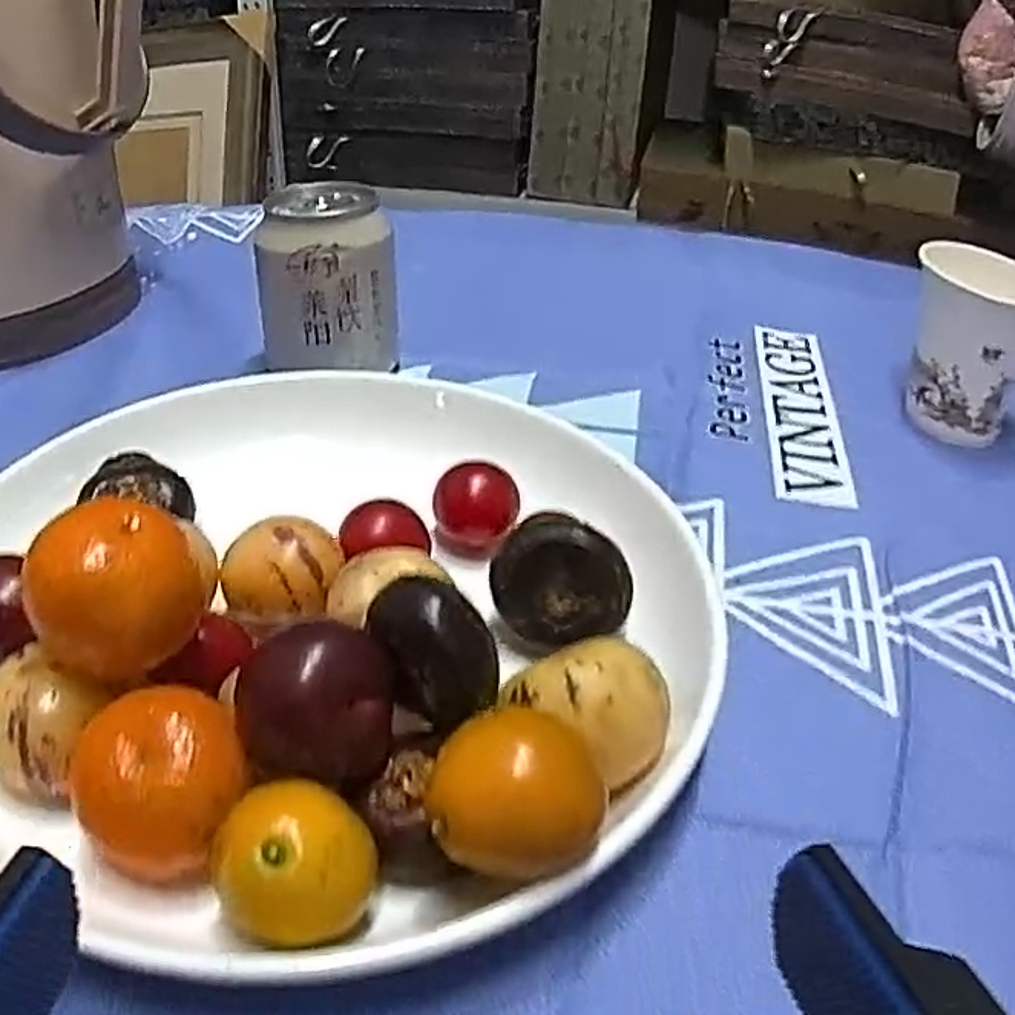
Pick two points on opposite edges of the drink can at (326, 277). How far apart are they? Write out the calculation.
True span ≈ 6.3 cm
Endpoints: (256, 281), (396, 275)
Span in the image = √((396 - 256)² + (281 - 275)²) = 140 px
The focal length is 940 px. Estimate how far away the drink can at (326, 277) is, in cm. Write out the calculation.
Depth = focal length · true span / span in the image = 940 · 6.3 / 140 = 42.3 cm
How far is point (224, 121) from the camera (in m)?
1.246
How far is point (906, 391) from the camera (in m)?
0.417
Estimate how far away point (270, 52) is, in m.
1.226
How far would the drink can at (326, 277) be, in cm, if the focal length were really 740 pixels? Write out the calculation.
Depth = focal length · true span / span in the image = 740 · 6.3 / 140 = 33.3 cm
